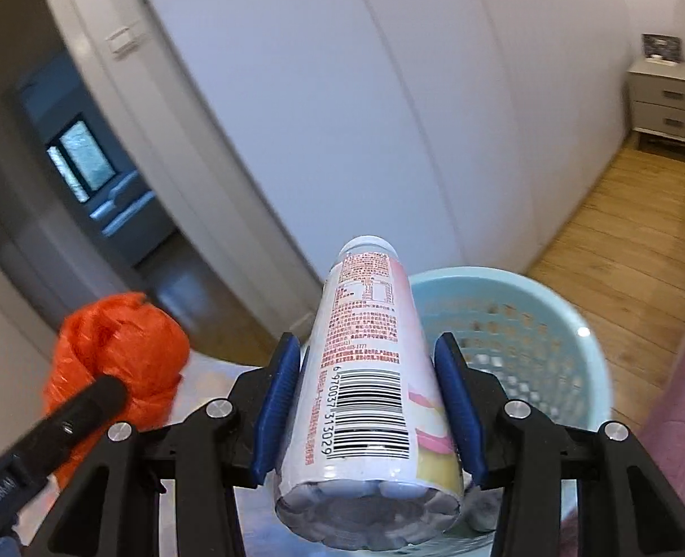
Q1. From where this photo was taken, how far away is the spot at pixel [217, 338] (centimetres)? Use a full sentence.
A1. Seen from the camera, the spot at pixel [217, 338] lies at a depth of 185.0 centimetres.

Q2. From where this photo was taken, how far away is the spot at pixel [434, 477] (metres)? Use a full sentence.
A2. The spot at pixel [434, 477] has a depth from the camera of 0.066 metres.

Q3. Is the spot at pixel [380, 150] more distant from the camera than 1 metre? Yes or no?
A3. no

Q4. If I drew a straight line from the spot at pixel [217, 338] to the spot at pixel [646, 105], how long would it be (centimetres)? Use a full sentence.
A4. The distance of the spot at pixel [217, 338] from the spot at pixel [646, 105] is about 259.4 centimetres.

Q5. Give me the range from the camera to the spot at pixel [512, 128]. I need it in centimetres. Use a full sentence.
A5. The range from the camera to the spot at pixel [512, 128] is 81.9 centimetres.

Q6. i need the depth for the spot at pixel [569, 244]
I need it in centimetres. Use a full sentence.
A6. Measured from the camera, the spot at pixel [569, 244] is 111.0 centimetres away.

